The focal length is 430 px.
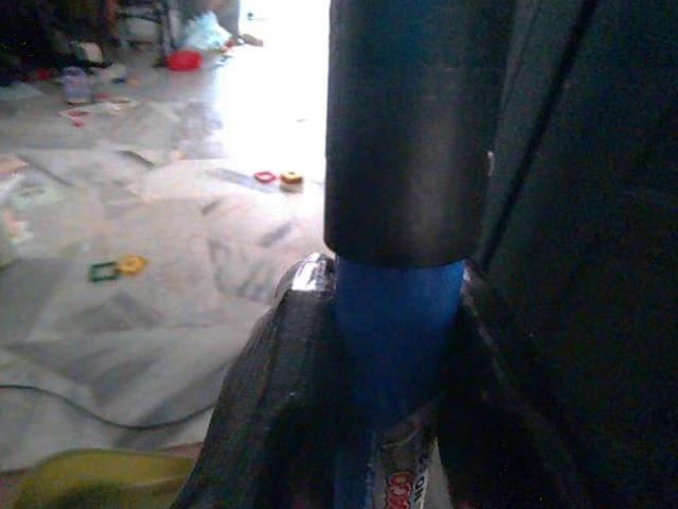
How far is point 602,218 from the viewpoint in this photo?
0.590 m

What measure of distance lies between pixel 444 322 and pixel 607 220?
0.628 metres

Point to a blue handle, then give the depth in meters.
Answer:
[393,329], 0.066 meters

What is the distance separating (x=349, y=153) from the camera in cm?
6.0

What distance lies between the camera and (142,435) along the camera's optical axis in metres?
0.834

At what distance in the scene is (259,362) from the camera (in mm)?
62

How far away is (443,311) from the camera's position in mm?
66

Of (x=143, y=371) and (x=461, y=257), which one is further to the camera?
(x=143, y=371)

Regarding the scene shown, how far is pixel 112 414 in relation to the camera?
33.85 inches

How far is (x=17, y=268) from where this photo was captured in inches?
45.32

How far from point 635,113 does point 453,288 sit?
0.582 metres

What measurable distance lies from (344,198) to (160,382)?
3.220 ft

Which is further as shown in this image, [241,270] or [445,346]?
[241,270]

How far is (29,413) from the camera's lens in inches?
33.33

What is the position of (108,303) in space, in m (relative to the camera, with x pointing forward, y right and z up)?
(1.084, -0.576, -0.131)

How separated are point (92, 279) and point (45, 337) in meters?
0.207

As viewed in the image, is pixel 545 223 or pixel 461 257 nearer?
pixel 461 257

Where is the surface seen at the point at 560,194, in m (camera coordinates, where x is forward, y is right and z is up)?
(0.607, 0.312, 0.080)
